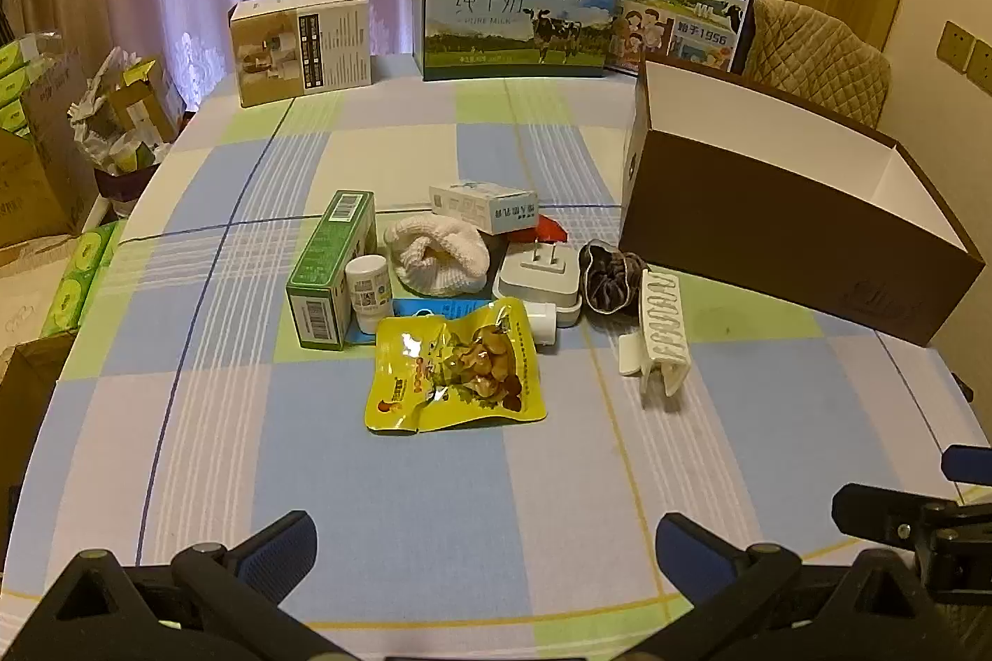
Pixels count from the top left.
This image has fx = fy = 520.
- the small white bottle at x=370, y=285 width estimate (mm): 28
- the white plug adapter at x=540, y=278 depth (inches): 14.0
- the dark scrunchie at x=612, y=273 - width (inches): 1.6
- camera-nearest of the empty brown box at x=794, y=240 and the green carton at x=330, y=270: green carton
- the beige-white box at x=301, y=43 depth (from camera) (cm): 52.5
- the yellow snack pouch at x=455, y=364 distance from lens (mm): 310
